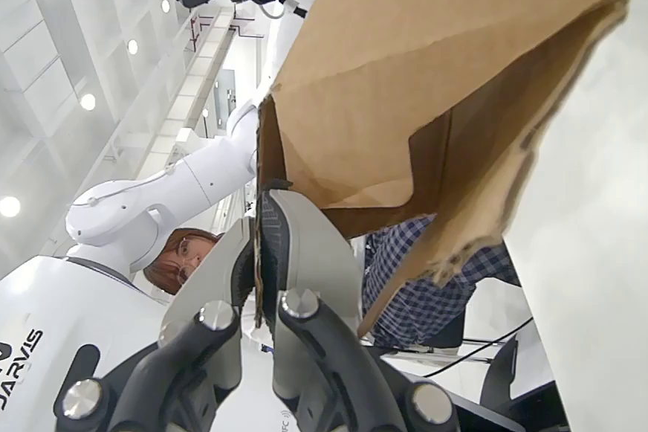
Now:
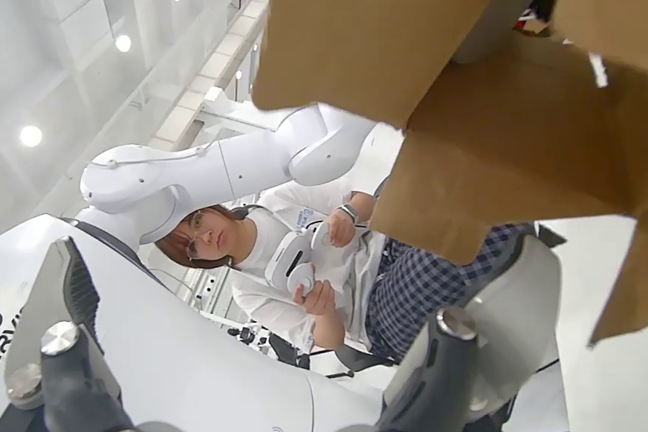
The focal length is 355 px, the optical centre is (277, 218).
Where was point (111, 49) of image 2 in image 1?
[77, 109]
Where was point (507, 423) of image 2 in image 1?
[514, 382]
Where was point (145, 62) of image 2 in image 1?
[112, 116]
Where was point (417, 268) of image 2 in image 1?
[395, 250]
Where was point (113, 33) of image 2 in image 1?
[76, 94]
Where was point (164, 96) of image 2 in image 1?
[136, 145]
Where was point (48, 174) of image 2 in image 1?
[32, 241]
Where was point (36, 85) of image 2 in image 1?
[7, 156]
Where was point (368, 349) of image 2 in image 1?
[371, 343]
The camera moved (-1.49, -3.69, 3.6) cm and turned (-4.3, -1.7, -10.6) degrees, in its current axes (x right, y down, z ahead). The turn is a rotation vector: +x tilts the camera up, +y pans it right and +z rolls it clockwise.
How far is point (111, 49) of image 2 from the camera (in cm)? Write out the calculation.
Same point in image 1: (77, 109)
Lens distortion: small
With the camera's turn undone = (77, 109) rotated by (4.3, 1.7, 10.6) degrees = (111, 46)
Shift in y = 46 - 49 = -3 px, too small to triangulate
Estimated depth ~ 455.1 cm
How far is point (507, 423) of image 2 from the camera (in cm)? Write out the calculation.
Same point in image 1: (514, 382)
Lens distortion: too large to triangulate
Estimated depth ~ 64.0 cm
